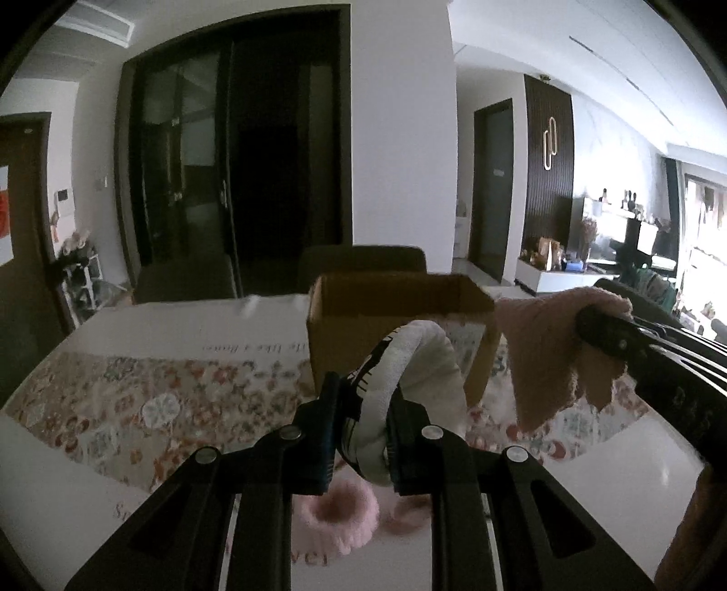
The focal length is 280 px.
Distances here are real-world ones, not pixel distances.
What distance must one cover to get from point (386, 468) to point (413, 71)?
171.4 cm

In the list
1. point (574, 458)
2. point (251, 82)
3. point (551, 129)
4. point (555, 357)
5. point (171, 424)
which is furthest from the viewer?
point (551, 129)

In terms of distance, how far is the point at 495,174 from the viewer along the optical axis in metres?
2.803

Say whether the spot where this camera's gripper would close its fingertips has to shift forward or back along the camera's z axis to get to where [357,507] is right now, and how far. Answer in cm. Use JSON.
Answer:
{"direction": "forward", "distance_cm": 6.7}

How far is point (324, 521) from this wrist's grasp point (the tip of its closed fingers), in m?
0.159

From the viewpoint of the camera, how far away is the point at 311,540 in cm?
17.8

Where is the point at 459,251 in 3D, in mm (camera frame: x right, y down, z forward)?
(1368, -797, 3640)

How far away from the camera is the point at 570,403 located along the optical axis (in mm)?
128

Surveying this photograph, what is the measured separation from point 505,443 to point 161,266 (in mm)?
971

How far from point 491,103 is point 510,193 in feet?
3.772

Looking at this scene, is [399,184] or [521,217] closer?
[399,184]

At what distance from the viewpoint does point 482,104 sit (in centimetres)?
249.5

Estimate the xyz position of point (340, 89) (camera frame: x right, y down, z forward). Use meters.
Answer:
(-0.108, -1.161, 1.143)

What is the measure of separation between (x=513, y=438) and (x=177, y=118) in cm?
208.9

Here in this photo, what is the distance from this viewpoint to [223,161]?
4.345ft

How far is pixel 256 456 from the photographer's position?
64mm

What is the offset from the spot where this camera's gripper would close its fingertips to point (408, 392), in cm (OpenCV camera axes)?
(2.7, 1.1, 1.7)

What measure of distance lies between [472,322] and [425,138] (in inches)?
54.37

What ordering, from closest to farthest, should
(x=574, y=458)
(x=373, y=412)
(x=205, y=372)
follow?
(x=373, y=412)
(x=574, y=458)
(x=205, y=372)

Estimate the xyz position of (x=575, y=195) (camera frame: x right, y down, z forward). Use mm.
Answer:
(2279, -1212, 2134)

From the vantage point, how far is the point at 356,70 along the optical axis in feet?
3.537

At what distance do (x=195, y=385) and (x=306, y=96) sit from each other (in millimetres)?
1603

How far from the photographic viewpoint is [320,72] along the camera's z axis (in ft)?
3.885

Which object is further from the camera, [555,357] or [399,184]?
[399,184]

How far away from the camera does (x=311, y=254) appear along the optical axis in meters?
0.767

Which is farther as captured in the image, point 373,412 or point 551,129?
point 551,129

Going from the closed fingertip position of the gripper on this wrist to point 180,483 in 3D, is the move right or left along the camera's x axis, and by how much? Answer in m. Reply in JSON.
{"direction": "left", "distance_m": 0.045}
